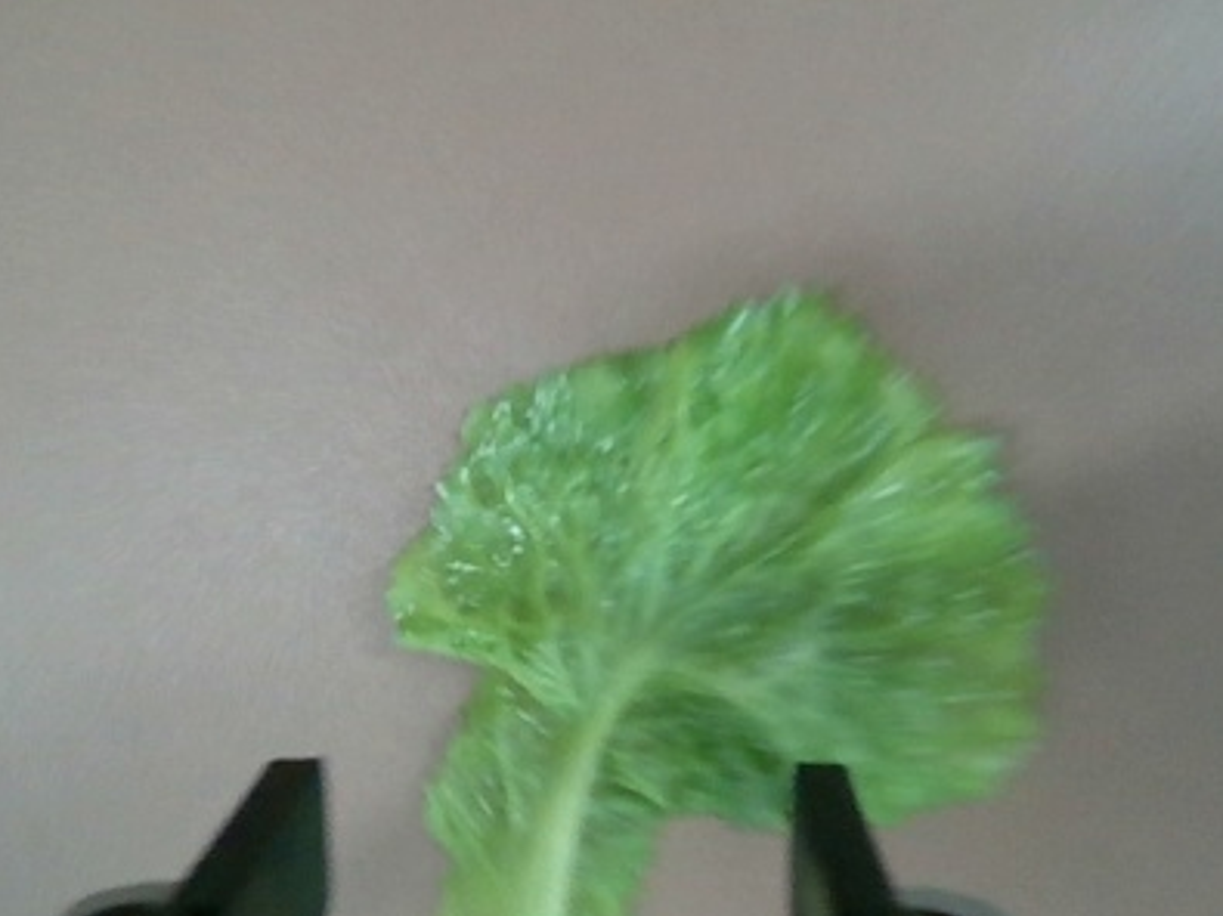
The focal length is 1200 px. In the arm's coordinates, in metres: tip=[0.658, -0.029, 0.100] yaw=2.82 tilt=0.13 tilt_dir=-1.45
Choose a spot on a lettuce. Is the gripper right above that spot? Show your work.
Lettuce: at (719, 561)
Spot straight below the gripper: (603, 715)
Error right in the image ≈ 0.025 m
Error up in the image ≈ 0.033 m
Image right, in the arm's axes = (cos(yaw), sin(yaw)) = (cos(2.82), sin(2.82)) = (-0.949, 0.316)
Image up, in the arm's axes = (-sin(yaw), cos(yaw)) = (-0.316, -0.949)
Move = error right * image right + error up * image up = 0.025 * (-0.949, 0.316) + 0.033 * (-0.316, -0.949) = (-0.034, -0.023) m
Goal = tip + move = (0.658, -0.029) + (-0.034, -0.023) = (0.624, -0.052) m
Distance to move = sqrt((-0.034)^2 + (-0.023)^2) = 0.041 m
Lined up (within 0.02 m)? 0.041 >= 0.02, so no
